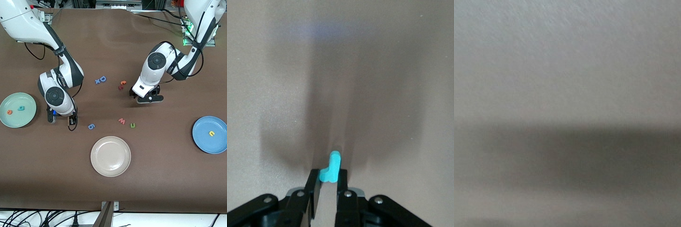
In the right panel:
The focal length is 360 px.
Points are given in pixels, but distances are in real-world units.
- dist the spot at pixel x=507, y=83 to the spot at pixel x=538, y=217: 68 mm
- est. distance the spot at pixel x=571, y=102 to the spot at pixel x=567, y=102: 2 mm
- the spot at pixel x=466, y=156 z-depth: 180 mm
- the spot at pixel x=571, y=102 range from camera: 175 mm
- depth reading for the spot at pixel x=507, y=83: 174 mm
